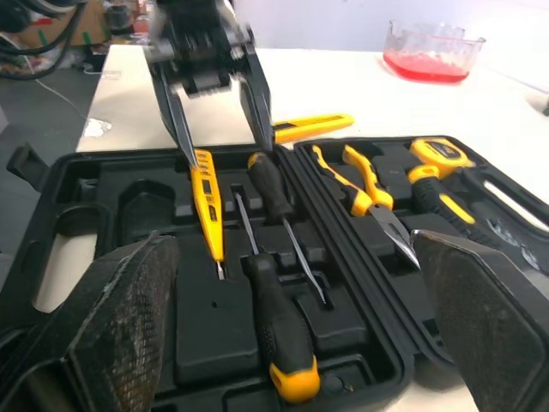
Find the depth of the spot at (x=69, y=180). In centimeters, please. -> It's roughly 25.6 cm from the lens.
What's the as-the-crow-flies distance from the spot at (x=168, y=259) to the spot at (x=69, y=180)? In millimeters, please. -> It's about 211 mm.
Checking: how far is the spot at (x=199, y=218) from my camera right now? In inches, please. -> Roughly 9.6 in.
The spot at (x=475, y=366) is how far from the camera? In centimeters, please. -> 7.0 cm from the camera.
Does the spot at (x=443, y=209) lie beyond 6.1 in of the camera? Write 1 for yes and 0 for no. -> 1
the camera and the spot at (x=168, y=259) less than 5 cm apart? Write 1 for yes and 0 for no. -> 0
